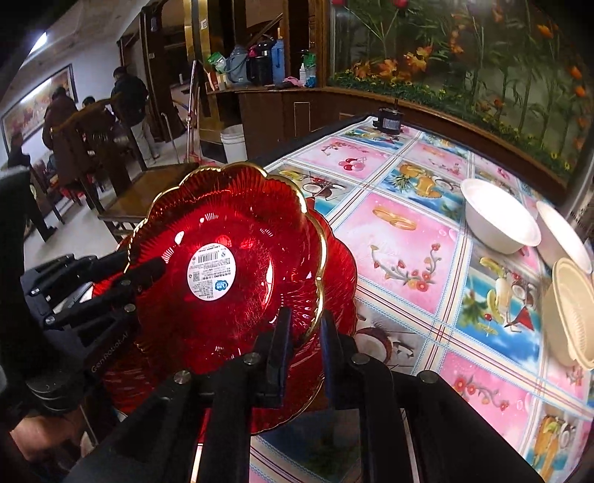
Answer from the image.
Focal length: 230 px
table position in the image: (408,245)
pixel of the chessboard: can't see any chessboard
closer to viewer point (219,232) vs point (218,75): point (219,232)
